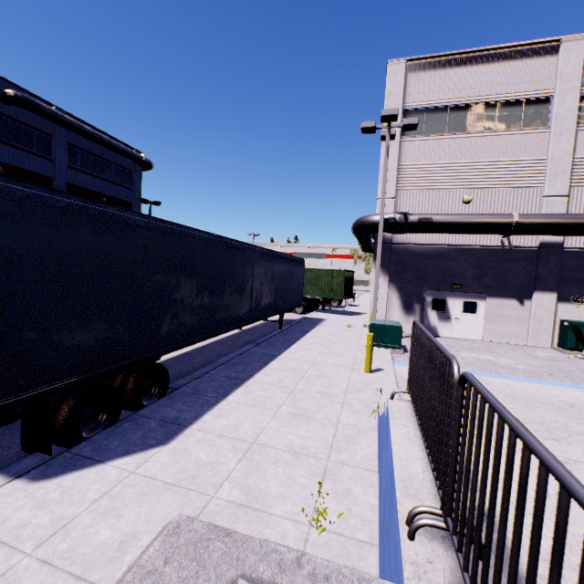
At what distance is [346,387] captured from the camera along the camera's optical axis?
24.8 ft

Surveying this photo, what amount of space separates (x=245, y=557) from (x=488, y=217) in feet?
55.3

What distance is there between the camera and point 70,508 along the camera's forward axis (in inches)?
132

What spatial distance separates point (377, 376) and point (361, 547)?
5.75 m

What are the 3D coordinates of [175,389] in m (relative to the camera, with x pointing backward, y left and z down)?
(-6.78, 2.70, 2.26)

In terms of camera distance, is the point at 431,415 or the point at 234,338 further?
the point at 234,338

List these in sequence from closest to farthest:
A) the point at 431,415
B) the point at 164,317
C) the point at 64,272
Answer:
the point at 431,415, the point at 64,272, the point at 164,317

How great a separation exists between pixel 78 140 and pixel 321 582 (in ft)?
110

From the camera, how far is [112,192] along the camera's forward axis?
28.7 meters

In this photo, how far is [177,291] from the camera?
259 inches

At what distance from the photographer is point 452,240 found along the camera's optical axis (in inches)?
627

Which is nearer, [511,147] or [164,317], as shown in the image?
[164,317]

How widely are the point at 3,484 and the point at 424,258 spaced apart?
683 inches

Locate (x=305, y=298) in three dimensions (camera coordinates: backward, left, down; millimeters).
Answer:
(-23172, -1050, 543)

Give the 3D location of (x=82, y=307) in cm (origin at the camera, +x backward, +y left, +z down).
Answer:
(-446, 320, 24)

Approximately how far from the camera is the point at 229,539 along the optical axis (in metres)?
1.09

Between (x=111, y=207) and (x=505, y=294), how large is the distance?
17.8m

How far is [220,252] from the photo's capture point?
8219 millimetres

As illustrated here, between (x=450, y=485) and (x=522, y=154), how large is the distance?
19.0 meters

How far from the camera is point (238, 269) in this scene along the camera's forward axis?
9375 millimetres

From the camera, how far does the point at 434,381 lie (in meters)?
2.09

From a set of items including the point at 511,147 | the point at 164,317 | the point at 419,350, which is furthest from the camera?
the point at 511,147

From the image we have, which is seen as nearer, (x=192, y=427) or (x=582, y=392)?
(x=192, y=427)
